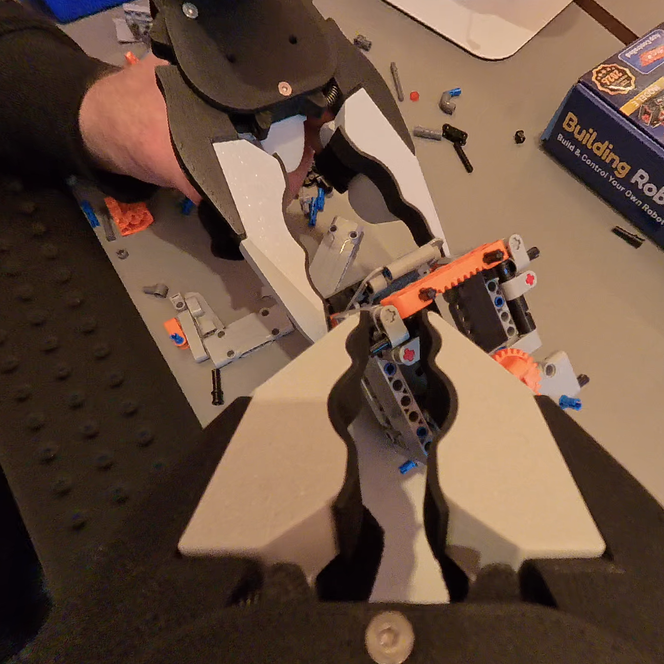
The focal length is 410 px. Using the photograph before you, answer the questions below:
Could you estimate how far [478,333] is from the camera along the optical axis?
0.545 ft

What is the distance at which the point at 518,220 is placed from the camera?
312 millimetres

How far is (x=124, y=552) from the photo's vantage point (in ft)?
0.216

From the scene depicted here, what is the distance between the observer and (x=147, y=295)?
317mm

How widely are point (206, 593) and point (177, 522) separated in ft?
0.046

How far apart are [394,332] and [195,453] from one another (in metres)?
0.085

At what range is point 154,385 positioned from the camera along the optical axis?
10.78 inches

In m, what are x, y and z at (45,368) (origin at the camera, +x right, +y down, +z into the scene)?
(-0.170, 0.024, 0.280)

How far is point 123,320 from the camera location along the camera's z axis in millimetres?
294

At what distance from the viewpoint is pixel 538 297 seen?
0.284m

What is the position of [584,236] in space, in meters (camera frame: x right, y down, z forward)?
(0.200, -0.075, 0.300)

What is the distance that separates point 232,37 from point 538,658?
8.80 inches

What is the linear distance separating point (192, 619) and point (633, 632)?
5.8cm

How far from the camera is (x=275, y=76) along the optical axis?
0.190m

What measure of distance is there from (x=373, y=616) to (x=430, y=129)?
369 mm

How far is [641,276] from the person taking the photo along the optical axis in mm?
282

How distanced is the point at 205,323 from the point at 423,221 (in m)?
0.165

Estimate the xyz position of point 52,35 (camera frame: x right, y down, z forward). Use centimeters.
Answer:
(-16.4, -17.8, 29.0)
